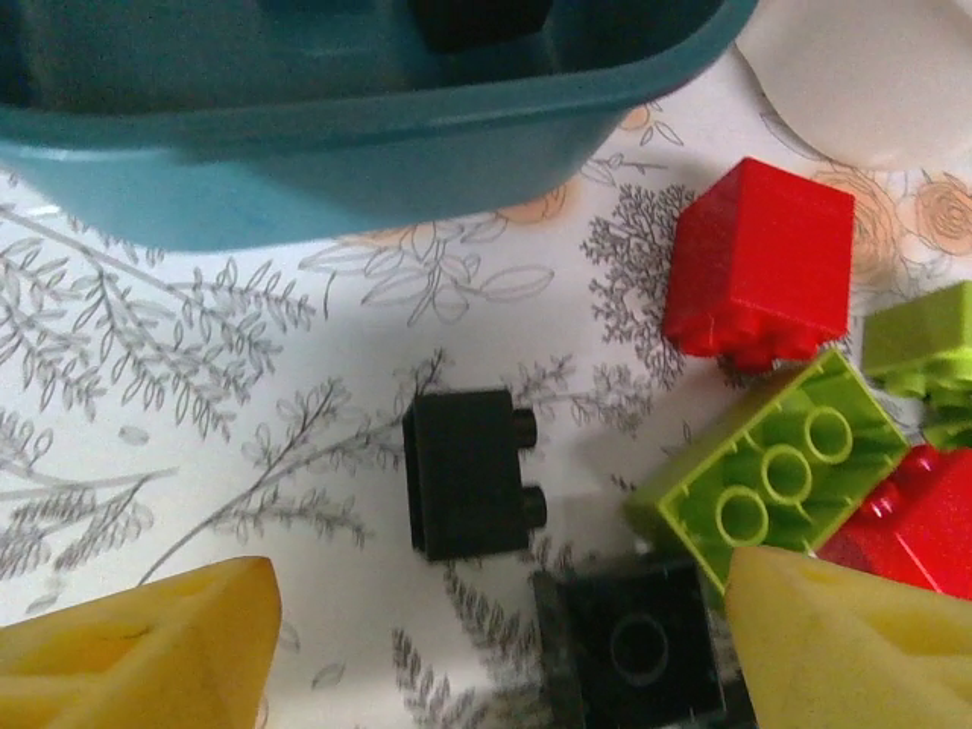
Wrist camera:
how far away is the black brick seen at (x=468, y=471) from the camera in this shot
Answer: about 0.112 m
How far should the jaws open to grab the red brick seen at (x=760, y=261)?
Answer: about 0.043 m
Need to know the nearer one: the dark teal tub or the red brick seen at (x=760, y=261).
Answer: the dark teal tub
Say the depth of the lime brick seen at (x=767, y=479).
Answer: about 0.134 m
